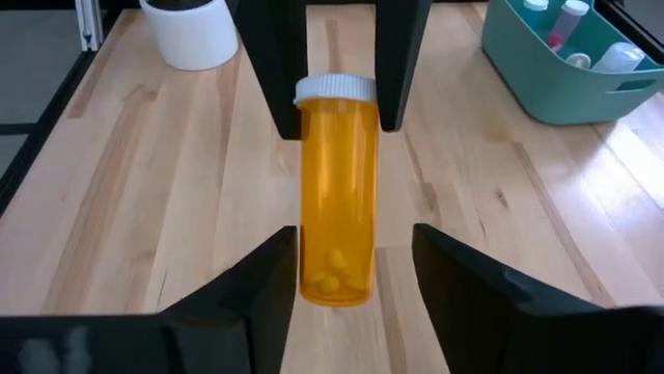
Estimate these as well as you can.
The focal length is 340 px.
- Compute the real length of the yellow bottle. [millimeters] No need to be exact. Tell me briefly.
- 66 mm.
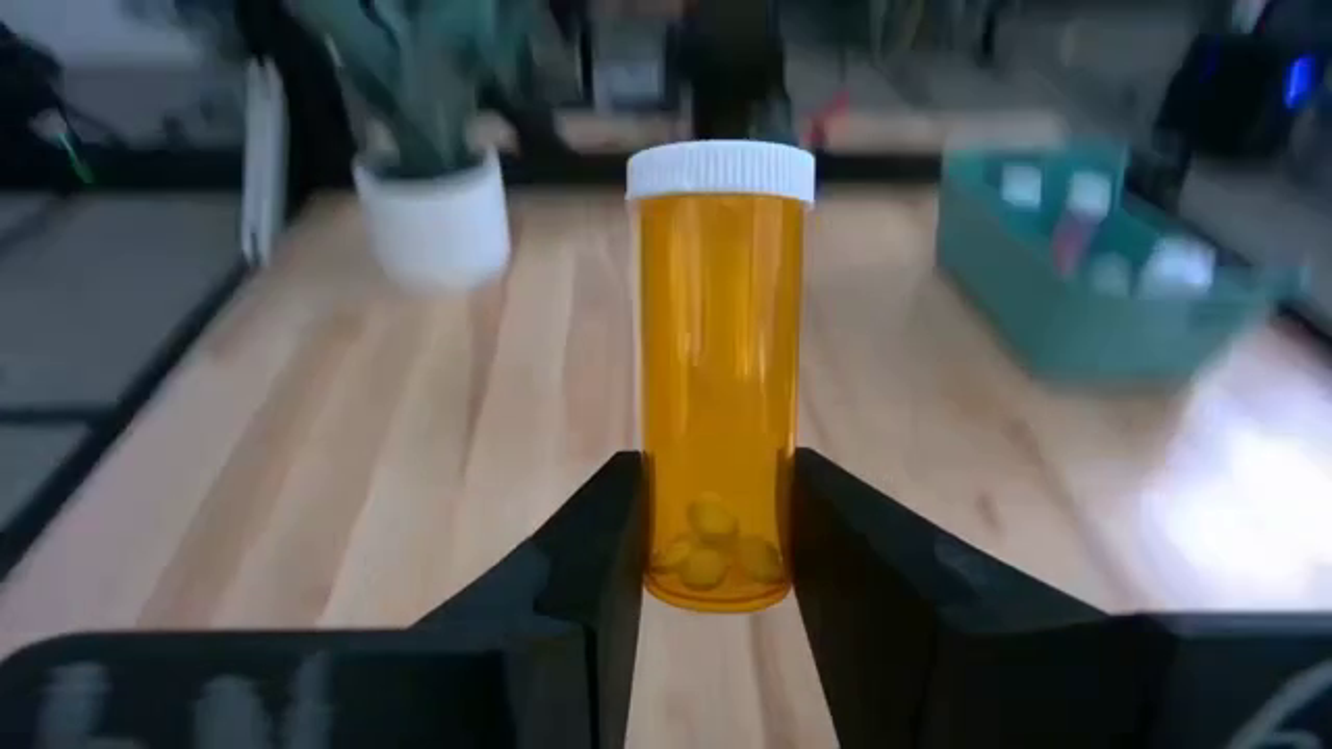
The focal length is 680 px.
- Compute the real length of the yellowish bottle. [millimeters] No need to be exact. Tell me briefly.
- 63 mm.
